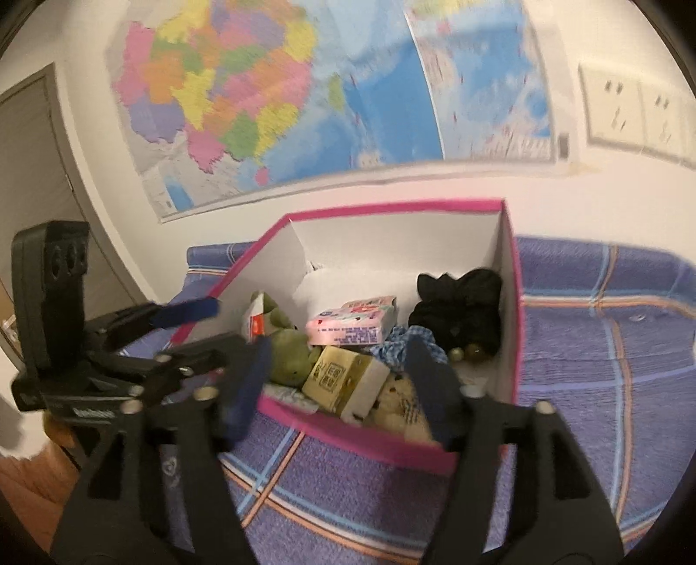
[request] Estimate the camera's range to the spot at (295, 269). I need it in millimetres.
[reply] It's 399 millimetres away.
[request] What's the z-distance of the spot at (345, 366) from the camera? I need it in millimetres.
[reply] Its depth is about 205 millimetres.
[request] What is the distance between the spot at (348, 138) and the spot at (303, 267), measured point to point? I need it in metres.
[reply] About 0.205 metres, straight-line.
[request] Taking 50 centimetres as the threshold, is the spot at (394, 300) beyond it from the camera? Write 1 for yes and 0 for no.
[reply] 0
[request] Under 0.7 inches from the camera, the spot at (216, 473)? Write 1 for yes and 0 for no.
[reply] 0
